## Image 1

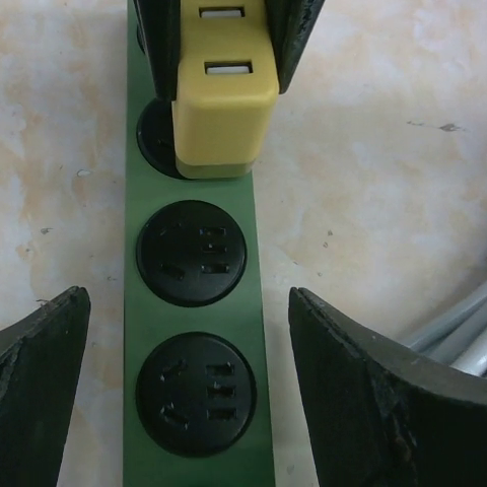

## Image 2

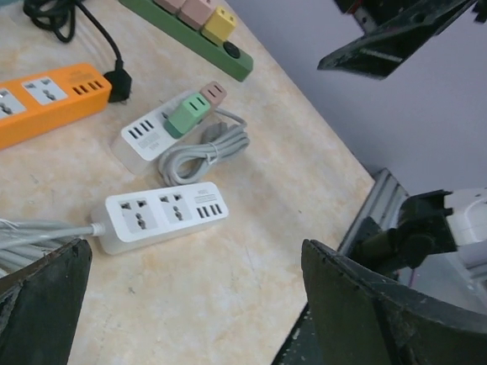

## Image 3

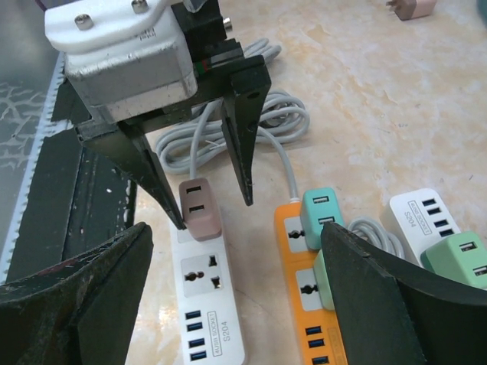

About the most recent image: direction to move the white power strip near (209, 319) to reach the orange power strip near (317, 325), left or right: right
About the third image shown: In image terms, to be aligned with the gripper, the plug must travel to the right.
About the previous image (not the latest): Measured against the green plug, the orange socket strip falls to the left in the image.
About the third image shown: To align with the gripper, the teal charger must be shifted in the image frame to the left.
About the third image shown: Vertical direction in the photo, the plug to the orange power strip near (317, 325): down.
